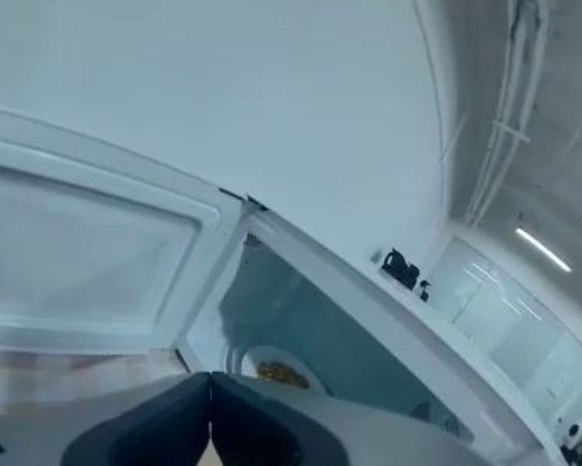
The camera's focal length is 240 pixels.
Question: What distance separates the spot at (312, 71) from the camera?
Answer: 67.8 cm

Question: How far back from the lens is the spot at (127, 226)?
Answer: 17.8 cm

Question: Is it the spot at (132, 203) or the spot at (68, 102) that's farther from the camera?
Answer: the spot at (68, 102)

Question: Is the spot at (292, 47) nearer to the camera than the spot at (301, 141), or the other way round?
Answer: the spot at (292, 47)

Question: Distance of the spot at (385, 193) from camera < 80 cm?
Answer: nope

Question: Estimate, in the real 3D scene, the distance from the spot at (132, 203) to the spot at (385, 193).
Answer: 158.2 cm

